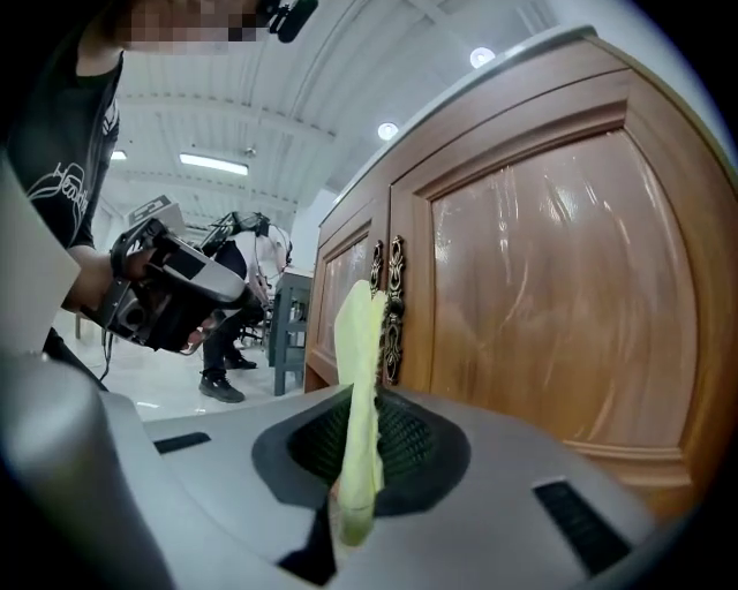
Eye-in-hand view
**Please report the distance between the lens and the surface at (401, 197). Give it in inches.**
6.9 inches

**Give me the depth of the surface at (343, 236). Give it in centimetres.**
30.2 centimetres

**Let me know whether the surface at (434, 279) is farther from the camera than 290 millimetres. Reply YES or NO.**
NO

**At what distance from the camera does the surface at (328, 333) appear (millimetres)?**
314 millimetres

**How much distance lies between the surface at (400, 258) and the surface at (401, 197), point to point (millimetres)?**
76 millimetres

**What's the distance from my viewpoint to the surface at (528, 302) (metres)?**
0.079 metres

